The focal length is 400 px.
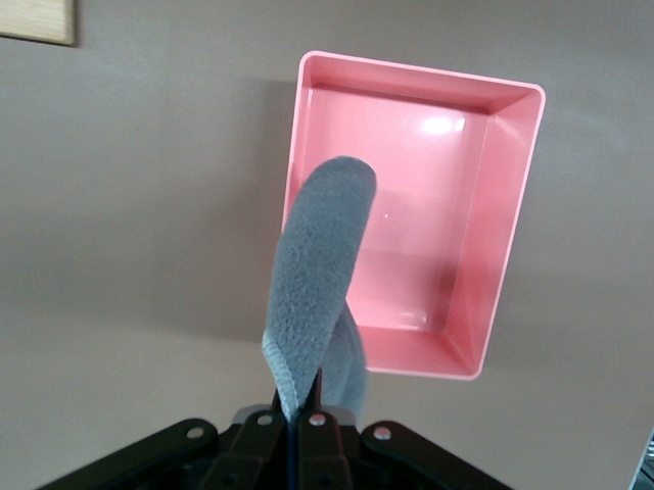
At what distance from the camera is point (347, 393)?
175mm

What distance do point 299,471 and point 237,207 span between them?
1.434 feet

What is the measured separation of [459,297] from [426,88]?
262 mm

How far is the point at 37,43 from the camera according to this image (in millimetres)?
448

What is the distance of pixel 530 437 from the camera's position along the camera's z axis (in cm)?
59.6

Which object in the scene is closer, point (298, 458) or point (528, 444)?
point (298, 458)

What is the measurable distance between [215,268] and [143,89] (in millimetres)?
232

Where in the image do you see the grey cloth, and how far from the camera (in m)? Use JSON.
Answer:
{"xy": [319, 265], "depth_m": 0.157}

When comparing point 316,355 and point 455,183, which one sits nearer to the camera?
point 316,355

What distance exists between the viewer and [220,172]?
1.603 feet

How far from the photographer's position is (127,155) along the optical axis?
0.480 meters

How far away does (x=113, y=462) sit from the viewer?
0.096 metres

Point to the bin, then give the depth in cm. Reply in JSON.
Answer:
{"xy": [511, 214], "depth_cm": 41.5}

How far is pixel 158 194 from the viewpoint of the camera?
0.492 metres

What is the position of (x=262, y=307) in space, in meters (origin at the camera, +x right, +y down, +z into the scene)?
(-0.091, 0.082, 0.531)

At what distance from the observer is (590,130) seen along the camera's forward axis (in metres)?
0.495

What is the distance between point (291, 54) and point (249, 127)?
9.7 centimetres

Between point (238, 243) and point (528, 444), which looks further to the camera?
point (528, 444)

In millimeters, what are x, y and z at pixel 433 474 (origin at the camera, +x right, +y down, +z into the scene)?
(25, 54, 93)
